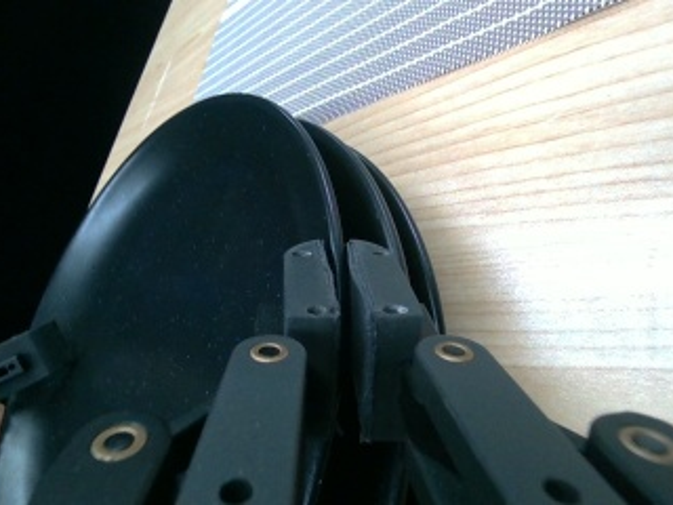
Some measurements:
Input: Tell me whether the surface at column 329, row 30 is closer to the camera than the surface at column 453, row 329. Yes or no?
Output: No.
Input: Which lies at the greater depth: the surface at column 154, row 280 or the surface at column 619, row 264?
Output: surface at column 154, row 280
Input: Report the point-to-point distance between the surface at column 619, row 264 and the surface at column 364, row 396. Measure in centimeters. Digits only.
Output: 7.2
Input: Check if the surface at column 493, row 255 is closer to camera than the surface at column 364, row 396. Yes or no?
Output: No.
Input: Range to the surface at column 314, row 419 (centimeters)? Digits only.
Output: 8.0
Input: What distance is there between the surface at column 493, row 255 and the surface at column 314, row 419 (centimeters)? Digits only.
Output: 7.7
